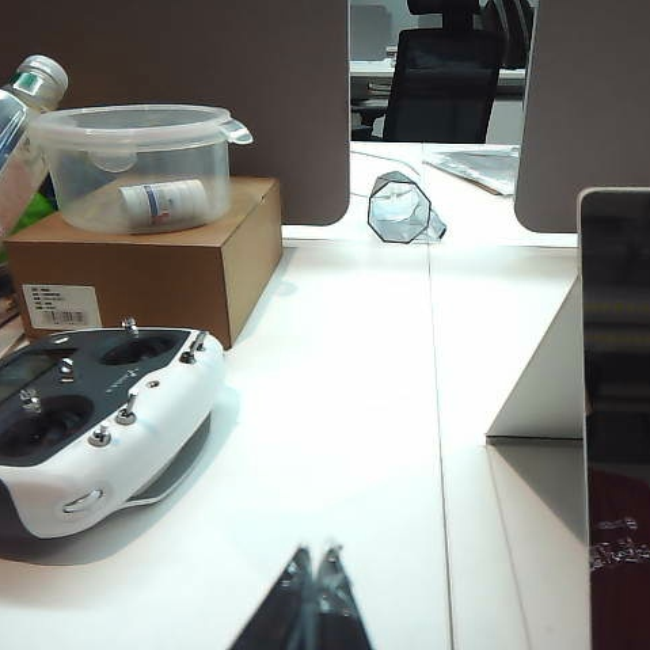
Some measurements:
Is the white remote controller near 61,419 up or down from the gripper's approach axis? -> down
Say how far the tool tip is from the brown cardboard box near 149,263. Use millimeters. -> 437 mm
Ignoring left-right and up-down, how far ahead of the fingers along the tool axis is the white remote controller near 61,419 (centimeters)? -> 20.5 cm
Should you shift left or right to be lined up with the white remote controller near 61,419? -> left
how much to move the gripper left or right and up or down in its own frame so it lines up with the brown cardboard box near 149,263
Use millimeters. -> 174 mm left, 114 mm down
